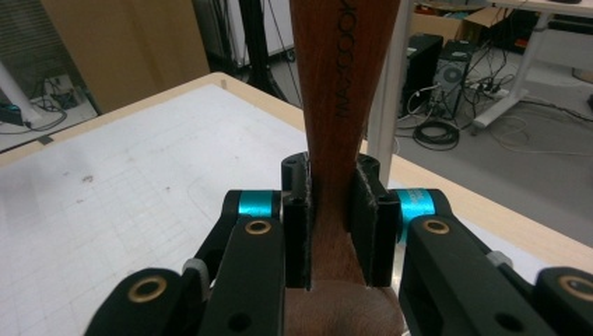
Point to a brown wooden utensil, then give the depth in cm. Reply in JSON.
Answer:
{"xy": [336, 105], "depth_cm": 7.7}

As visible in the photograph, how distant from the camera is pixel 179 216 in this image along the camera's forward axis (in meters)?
0.425

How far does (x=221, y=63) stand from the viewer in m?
2.344

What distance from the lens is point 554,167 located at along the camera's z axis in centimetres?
132.6

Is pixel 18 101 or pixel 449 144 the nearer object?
pixel 449 144

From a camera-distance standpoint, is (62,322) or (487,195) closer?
(62,322)

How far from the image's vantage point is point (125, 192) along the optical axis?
18.72 inches

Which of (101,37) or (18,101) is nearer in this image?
(101,37)

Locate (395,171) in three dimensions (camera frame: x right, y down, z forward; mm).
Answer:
(149, 6, 458)

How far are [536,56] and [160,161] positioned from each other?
1.816 m

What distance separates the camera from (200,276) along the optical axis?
6.4cm

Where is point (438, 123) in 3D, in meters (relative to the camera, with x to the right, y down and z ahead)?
(0.760, -0.234, 1.621)

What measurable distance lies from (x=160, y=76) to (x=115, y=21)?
14.56 inches

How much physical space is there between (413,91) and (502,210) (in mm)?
1427

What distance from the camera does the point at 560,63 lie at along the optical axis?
1462 millimetres

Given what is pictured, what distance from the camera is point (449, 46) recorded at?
64.32 inches

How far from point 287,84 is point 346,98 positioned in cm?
224.6

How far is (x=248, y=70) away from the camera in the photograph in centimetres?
218.5
